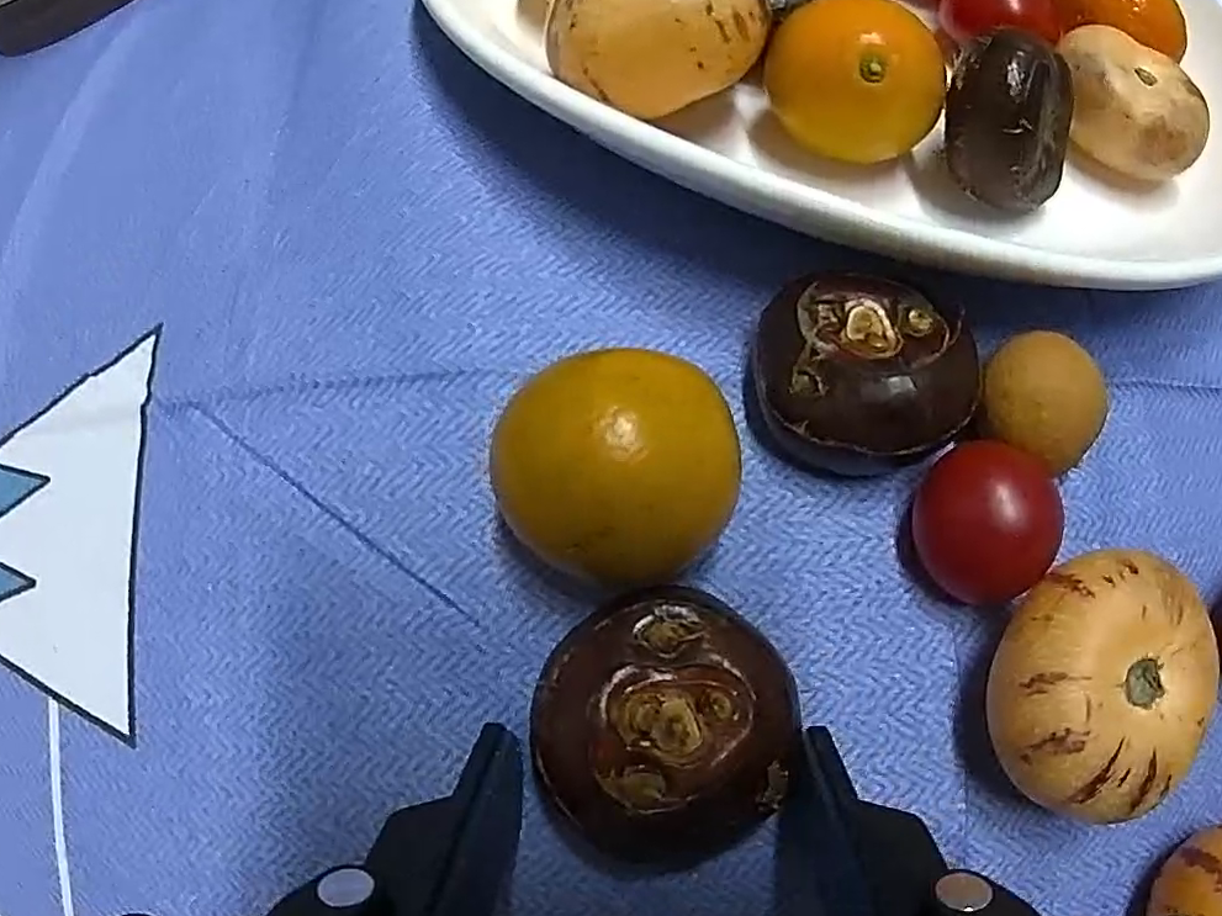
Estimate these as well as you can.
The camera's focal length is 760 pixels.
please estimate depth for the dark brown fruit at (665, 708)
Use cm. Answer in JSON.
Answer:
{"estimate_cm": 10.4}
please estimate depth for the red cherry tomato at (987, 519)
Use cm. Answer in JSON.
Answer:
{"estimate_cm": 11.5}
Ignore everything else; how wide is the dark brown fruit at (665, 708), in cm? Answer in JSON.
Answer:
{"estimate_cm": 4.0}
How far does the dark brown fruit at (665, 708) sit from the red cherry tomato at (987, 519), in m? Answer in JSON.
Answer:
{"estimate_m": 0.060}
